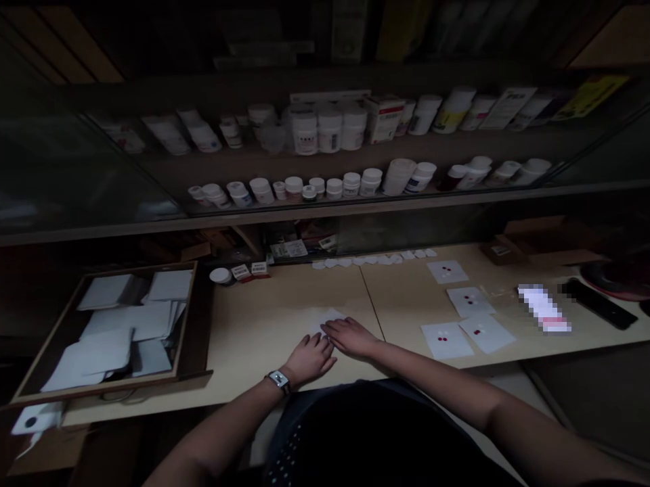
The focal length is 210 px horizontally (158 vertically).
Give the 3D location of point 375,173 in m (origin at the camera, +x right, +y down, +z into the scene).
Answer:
(0.098, -0.179, 0.413)

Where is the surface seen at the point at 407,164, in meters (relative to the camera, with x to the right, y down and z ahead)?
(0.153, -0.197, 0.401)

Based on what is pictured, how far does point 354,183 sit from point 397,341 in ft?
1.727

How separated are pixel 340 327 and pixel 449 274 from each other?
40.8 cm

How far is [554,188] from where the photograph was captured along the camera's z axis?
457 millimetres

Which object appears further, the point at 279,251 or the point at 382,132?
the point at 279,251

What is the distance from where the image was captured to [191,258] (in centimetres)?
69.1

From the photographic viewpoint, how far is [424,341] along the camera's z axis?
1.837 ft

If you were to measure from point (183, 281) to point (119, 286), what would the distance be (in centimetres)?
15.2

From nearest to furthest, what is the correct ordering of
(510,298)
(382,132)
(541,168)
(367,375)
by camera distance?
(382,132), (541,168), (510,298), (367,375)

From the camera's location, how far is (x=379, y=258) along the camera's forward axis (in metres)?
0.702

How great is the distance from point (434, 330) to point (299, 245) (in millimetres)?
487

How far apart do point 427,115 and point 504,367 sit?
169.3cm

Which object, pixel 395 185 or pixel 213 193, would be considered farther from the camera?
pixel 395 185

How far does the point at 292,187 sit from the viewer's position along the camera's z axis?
1.334ft

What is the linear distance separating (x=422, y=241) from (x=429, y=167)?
1.329ft

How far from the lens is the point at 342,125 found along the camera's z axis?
12.88 inches

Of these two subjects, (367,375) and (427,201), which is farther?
(367,375)

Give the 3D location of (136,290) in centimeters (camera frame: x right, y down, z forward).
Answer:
(-52.9, 17.4, 59.3)

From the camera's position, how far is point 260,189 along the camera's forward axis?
411 mm

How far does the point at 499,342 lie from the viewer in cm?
55.9

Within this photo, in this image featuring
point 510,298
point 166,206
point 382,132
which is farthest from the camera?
point 510,298

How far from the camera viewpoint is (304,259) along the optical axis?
27.16 inches
